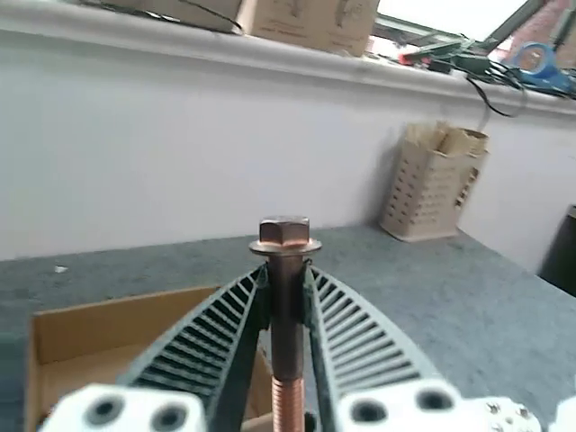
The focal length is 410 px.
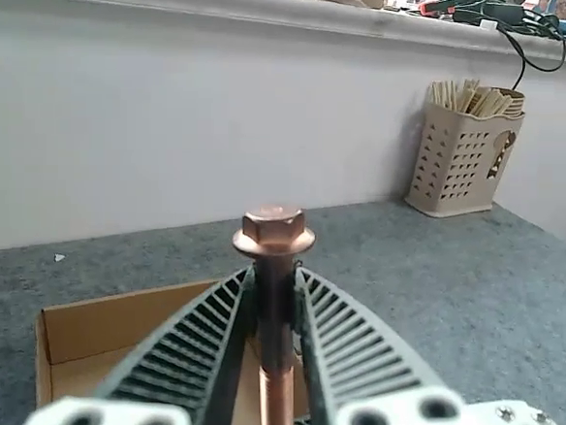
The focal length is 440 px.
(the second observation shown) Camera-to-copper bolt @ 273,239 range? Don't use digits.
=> twelve centimetres
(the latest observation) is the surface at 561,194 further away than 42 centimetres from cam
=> yes
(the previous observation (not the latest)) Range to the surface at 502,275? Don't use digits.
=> sixty-five centimetres
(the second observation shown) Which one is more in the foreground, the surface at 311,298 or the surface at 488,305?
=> the surface at 311,298
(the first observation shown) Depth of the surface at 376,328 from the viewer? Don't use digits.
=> nine centimetres
